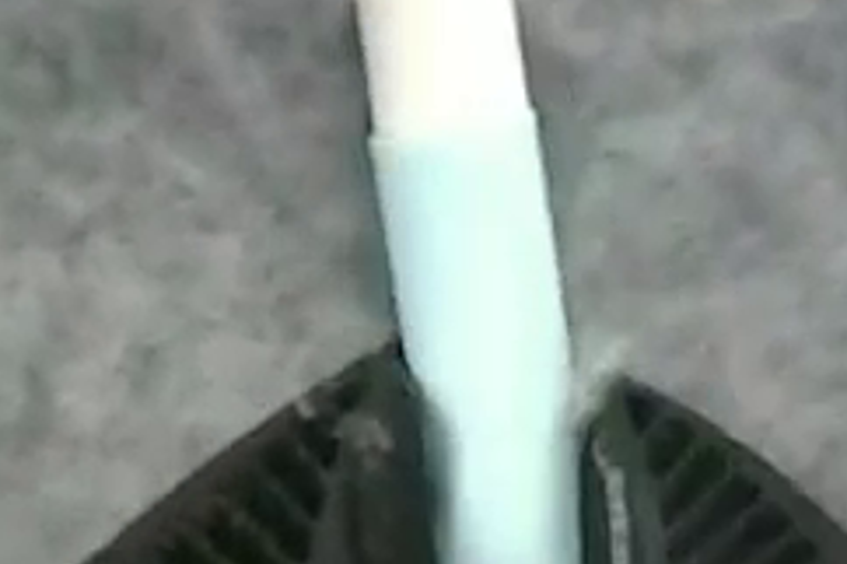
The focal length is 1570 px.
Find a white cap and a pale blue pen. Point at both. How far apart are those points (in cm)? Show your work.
White cap: at (439, 26), depth ≈ 13.1 cm
Pale blue pen: at (453, 120), depth ≈ 13.2 cm
Offset across the image ≈ 0.8 cm
Depth offset = 13.2 - 13.1 = 0.1 cm
Total distance = √(offset across the image² + depth offset²) = √(0.8² + 0.1²) = 0.8 cm
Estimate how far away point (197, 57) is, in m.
0.129
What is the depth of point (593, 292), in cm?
13.8
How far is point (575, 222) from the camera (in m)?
0.139
